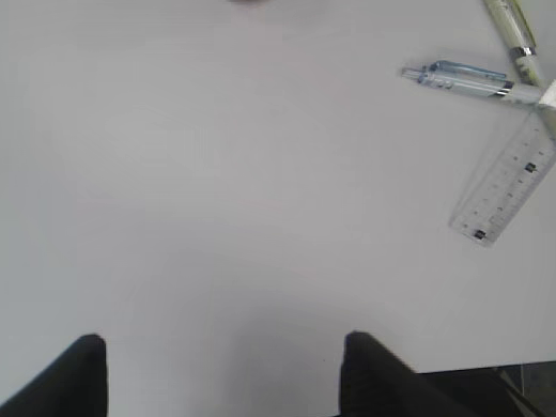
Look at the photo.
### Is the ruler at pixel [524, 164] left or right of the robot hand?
Right, judging by the image.

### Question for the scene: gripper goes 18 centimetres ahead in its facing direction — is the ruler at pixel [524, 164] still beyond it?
Yes

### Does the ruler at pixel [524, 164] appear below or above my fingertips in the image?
In the image, the ruler at pixel [524, 164] is above the fingertips.

